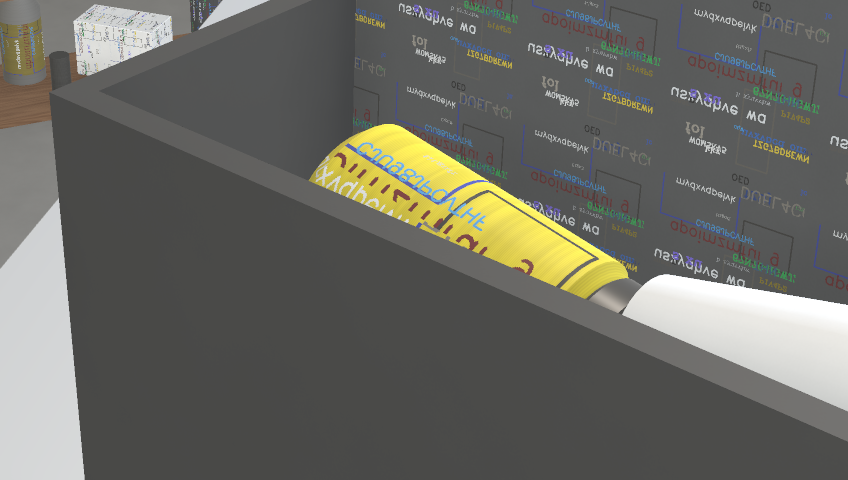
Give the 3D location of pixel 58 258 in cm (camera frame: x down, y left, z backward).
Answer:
(1.0, 19.6, -101.9)

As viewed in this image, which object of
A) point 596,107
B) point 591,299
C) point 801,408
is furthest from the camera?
point 596,107

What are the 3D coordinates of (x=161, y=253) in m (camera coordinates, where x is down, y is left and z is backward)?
(0.005, 0.095, -0.684)

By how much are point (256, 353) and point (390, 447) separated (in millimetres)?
63

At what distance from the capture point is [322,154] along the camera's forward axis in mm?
809

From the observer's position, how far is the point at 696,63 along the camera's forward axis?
67.6 centimetres

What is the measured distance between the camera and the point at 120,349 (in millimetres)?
725

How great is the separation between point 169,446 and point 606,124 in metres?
0.207

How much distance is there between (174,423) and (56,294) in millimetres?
287

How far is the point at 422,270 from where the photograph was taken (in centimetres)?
59.7

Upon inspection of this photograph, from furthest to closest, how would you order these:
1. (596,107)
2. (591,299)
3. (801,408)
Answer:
(596,107) → (591,299) → (801,408)

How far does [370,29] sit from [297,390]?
0.179 m

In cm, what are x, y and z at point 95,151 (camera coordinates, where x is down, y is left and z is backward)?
(-3.2, 11.9, -68.7)

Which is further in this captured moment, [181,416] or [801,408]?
[181,416]

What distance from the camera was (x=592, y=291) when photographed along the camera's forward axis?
0.647 metres

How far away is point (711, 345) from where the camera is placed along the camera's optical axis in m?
0.611

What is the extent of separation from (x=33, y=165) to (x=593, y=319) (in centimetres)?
200.2

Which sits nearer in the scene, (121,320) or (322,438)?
(322,438)

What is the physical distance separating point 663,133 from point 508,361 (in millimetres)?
146

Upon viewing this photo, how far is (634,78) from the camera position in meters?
0.696

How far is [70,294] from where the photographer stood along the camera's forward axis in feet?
2.406

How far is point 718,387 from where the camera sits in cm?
53.4

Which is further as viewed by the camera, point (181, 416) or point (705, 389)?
point (181, 416)
